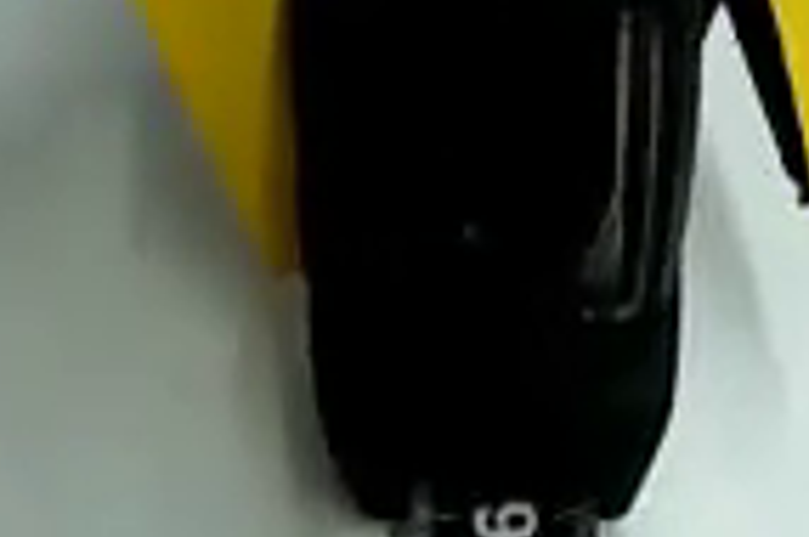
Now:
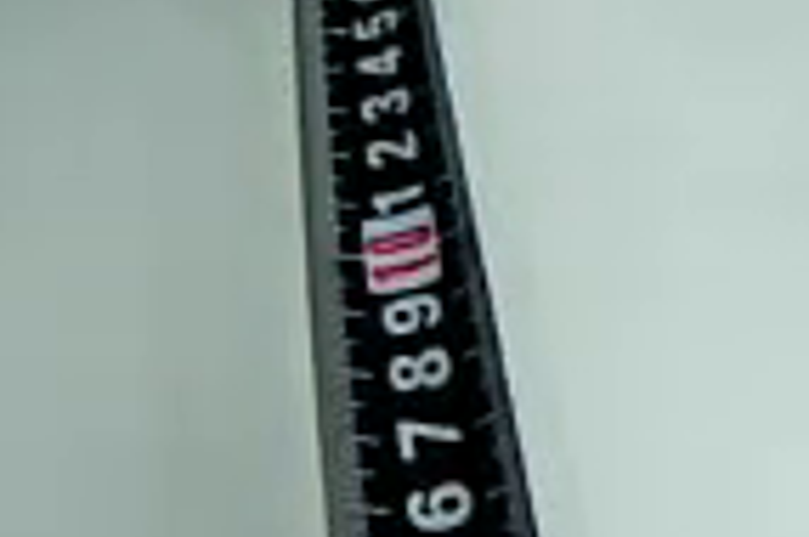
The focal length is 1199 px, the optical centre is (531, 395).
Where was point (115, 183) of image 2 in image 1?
out of view
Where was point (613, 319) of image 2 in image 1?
out of view
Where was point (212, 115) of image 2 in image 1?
out of view
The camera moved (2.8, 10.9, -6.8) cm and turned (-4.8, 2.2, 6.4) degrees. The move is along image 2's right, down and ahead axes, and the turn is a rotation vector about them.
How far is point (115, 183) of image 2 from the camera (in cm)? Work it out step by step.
In image 1: out of view, so can't triangulate
Estimated depth ≈ 18.8 cm
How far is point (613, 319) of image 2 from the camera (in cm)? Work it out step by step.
In image 1: out of view, so can't triangulate
Estimated depth ≈ 17.1 cm
